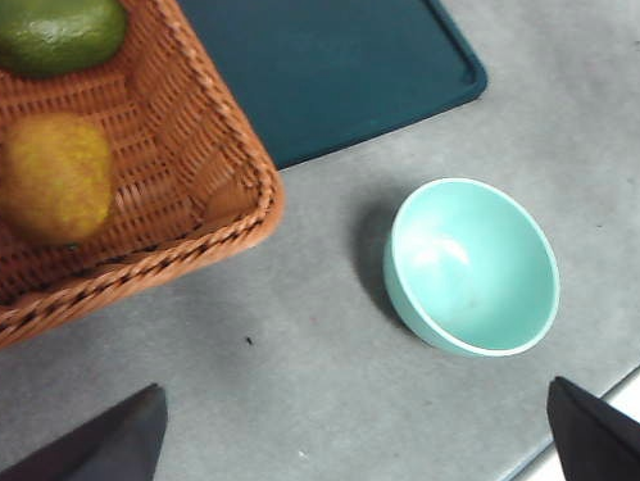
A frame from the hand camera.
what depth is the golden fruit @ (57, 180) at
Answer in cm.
29.5 cm
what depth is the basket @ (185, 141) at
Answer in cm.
35.8 cm
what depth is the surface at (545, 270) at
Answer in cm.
38.4 cm
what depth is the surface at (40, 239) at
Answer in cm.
30.1 cm
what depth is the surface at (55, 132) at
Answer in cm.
30.3 cm
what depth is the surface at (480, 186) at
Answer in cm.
39.2 cm
